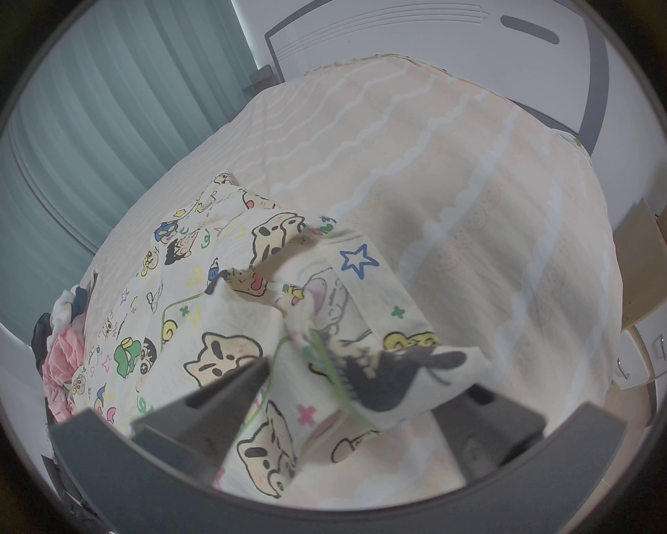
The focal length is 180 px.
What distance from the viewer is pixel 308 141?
23.8 centimetres

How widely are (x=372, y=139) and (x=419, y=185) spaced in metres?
0.104

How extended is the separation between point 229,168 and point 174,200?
0.180 metres

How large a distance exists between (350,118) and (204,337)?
1.037ft

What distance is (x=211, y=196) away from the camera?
0.692ft

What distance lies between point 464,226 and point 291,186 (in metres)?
0.175

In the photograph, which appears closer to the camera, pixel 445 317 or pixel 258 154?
pixel 445 317

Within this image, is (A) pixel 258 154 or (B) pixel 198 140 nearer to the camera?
(A) pixel 258 154

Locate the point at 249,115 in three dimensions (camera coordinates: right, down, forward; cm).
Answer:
(-26.9, -49.0, 44.3)

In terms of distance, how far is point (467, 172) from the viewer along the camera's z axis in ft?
0.432

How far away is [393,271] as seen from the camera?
0.368 feet

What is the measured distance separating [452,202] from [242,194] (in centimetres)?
19.3

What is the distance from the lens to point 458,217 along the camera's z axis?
119mm

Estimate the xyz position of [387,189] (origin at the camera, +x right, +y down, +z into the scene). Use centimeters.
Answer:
(4.9, -6.9, 14.9)

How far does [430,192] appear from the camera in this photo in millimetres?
137

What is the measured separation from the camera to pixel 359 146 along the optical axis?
194 mm

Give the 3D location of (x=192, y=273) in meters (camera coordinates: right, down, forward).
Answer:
(-0.131, 0.006, 0.142)

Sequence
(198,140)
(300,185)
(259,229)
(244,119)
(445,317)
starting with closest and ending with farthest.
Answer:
1. (445,317)
2. (259,229)
3. (300,185)
4. (244,119)
5. (198,140)

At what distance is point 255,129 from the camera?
1.189 feet

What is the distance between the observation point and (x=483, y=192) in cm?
12.0

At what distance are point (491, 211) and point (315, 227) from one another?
14.1 centimetres

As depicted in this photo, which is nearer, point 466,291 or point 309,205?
point 466,291

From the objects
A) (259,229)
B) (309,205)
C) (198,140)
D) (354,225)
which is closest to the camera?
(259,229)
